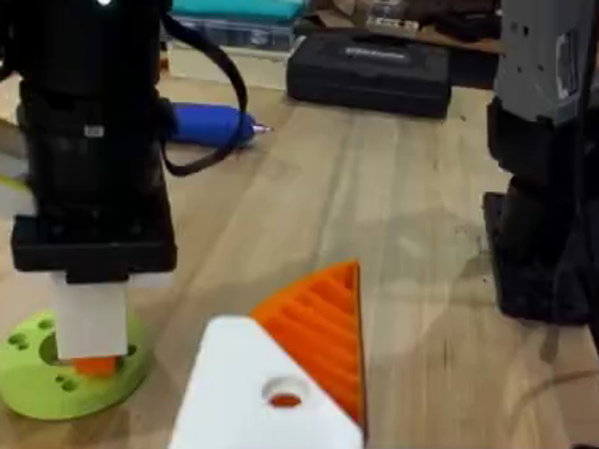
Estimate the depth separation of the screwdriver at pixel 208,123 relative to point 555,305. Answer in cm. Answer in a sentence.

The screwdriver at pixel 208,123 is 24.3 centimetres farther back.

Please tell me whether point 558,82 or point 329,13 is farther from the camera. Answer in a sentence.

Point 329,13 is further.

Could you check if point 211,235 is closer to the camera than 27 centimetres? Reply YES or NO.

NO

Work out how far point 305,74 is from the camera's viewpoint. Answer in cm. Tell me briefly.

Looks like 83.8 centimetres.

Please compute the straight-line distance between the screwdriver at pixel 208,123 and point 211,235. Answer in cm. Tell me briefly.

Roughly 19.5 centimetres.

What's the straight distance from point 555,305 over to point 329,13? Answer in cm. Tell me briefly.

Approximately 91.3 centimetres.

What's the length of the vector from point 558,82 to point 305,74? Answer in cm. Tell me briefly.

Just about 48.6 centimetres.

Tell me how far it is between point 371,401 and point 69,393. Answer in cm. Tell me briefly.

18.2 centimetres

